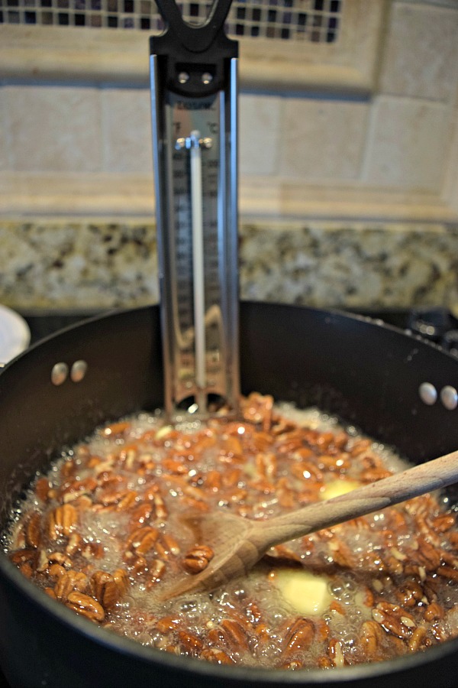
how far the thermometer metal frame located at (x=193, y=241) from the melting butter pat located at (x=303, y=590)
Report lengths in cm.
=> 19.0 cm
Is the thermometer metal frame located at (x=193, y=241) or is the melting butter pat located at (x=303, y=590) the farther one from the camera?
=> the thermometer metal frame
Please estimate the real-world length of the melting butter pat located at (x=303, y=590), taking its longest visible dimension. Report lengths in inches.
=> 1.2 in
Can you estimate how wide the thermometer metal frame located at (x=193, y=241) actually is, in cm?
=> 4.1 cm
